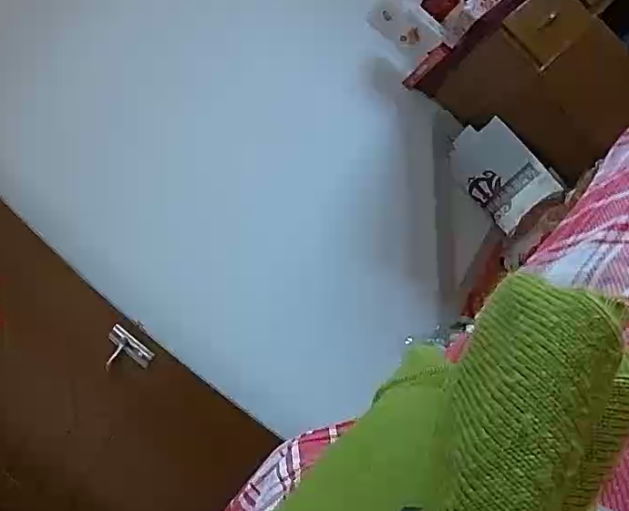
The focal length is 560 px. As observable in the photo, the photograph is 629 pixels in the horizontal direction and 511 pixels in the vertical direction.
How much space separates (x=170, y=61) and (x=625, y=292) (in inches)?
72.62

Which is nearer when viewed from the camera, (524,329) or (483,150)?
(524,329)

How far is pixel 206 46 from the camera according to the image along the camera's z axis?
6.018 feet

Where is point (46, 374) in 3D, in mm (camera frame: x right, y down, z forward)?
(-863, 313, 1603)

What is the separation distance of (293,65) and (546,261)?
165.4 centimetres

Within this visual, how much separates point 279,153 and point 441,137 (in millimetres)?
556

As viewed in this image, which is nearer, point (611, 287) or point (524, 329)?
point (524, 329)

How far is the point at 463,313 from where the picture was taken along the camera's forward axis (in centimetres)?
183.1

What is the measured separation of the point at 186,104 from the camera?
1818mm

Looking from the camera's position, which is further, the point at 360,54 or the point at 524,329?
the point at 360,54

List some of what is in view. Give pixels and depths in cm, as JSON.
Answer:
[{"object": "brown door", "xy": [19, 372], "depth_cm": 159.5}]

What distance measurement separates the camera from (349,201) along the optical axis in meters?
1.86

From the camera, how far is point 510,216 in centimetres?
177.2

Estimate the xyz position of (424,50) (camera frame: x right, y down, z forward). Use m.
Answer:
(0.316, -0.684, 1.746)

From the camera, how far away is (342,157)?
6.119ft

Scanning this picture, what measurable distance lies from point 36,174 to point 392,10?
1263 mm

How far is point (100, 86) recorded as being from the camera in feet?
5.87

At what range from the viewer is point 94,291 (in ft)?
5.44
